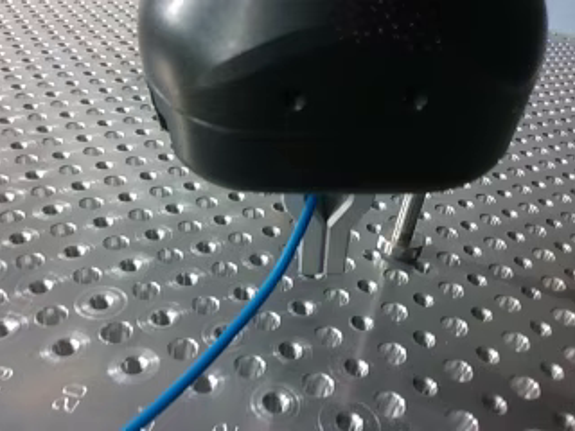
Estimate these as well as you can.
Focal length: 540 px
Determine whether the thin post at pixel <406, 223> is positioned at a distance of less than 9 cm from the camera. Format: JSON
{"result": false}
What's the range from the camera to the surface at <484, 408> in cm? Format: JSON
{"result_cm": 15.3}
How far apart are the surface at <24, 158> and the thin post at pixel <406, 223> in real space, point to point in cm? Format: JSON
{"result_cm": 16.4}
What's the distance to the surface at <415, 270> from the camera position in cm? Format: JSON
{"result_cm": 20.6}
